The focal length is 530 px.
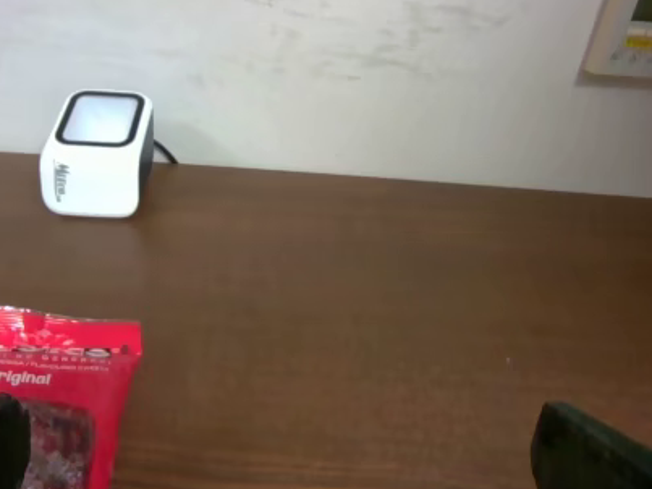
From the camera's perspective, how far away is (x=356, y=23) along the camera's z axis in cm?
55.2

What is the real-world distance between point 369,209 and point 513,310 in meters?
0.187

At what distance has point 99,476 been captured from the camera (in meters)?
0.235

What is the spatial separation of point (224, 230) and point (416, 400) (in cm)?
24.2

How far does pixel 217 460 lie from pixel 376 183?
1.350ft

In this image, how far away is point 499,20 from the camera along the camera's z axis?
0.563 m

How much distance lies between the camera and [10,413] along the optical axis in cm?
8.5

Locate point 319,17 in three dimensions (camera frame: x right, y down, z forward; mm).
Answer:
(-8, -238, 545)

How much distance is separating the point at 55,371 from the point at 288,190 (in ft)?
1.187

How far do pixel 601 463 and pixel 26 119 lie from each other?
2.118 feet

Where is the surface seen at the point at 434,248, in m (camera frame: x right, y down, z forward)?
(0.100, 0.003, 0.505)

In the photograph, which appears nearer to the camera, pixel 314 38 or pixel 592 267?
pixel 592 267

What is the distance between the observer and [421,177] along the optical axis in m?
0.648

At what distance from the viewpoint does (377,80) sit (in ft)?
1.915

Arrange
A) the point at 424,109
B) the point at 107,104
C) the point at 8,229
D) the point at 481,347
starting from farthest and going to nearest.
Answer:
the point at 424,109, the point at 107,104, the point at 8,229, the point at 481,347

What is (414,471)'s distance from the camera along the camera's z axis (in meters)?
0.290

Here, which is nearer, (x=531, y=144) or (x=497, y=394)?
(x=497, y=394)

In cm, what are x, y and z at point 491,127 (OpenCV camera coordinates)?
(18.9, -13.6, 62.2)

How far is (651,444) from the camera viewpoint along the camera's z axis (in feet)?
1.088

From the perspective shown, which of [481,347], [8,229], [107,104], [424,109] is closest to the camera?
[481,347]

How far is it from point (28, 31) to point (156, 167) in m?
0.194

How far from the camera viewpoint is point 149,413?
296mm

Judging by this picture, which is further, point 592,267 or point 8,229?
point 592,267
